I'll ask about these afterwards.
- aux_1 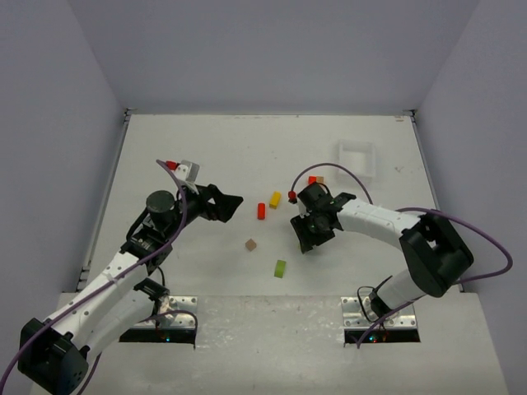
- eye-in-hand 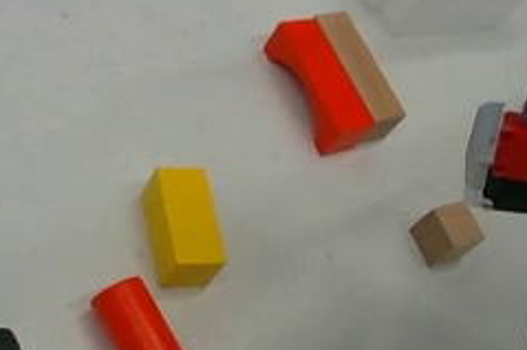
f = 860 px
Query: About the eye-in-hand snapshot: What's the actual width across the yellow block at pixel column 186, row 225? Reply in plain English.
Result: About 3.3 cm across.
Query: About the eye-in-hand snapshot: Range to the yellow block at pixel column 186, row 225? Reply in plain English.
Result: Estimated at 40.0 cm.
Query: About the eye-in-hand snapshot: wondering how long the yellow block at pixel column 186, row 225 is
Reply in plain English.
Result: I make the yellow block at pixel column 186, row 225 about 5.9 cm.
